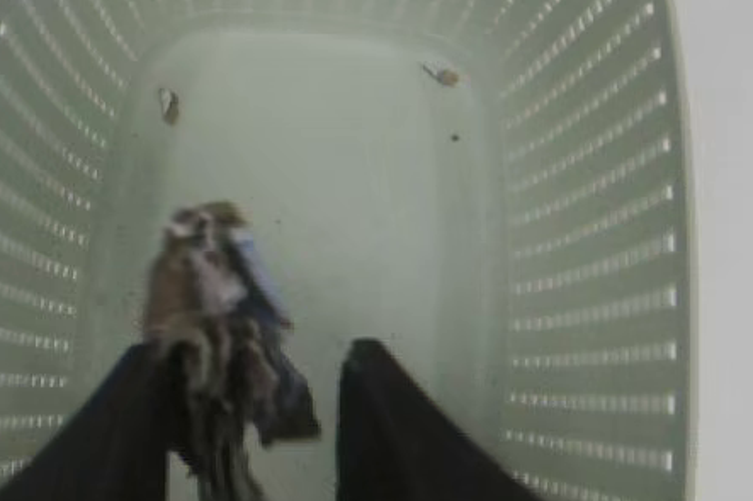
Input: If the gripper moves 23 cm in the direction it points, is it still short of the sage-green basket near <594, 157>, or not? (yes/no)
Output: no
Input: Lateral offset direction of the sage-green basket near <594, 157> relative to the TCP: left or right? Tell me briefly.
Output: Relative to the gripper, the sage-green basket near <594, 157> is on the right.
